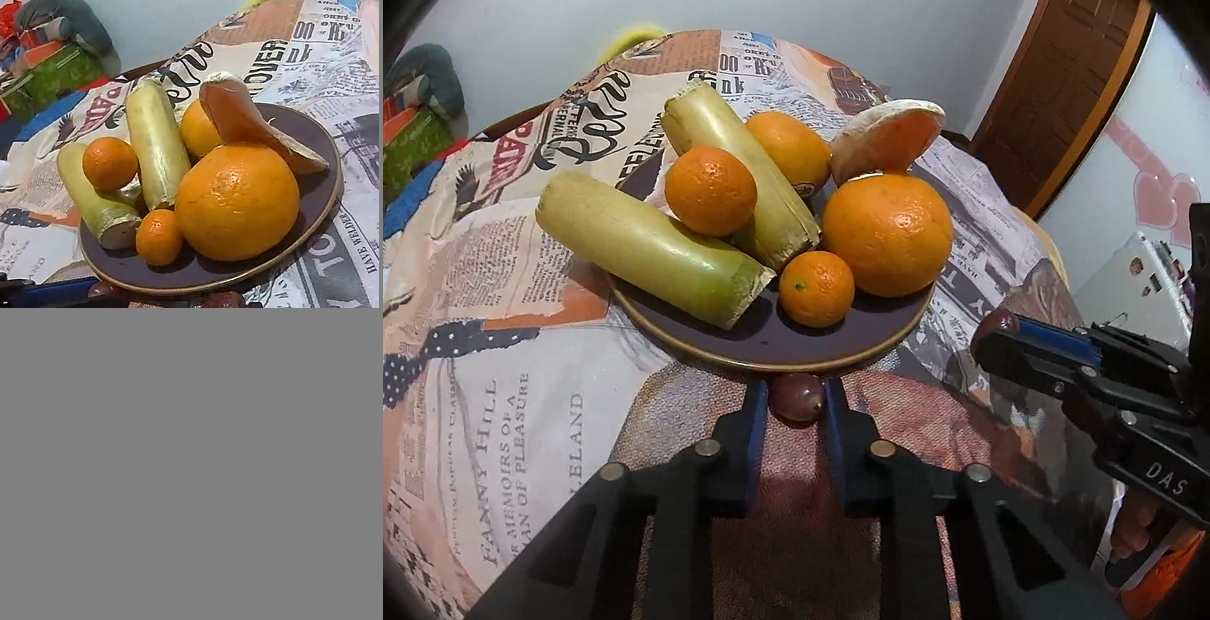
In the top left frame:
how far away is the surface at (104, 85) from the camera in this shot
The surface at (104, 85) sits about 111.5 cm away.

State how much farther from the camera the surface at (93, 60) is than the surface at (358, 145).
152.2 cm.

Say the depth of the surface at (199, 235).
About 15.5 cm from the camera.

Give me the range from the camera to the surface at (265, 283).
Roughly 15.4 cm from the viewpoint.

Is the surface at (158, 118) located more distant from the camera compared to the surface at (60, 19)? Reply YES or NO.
NO

Between the surface at (199, 235) and the surface at (158, 118), what's the distance?
The distance is about 10.4 cm.

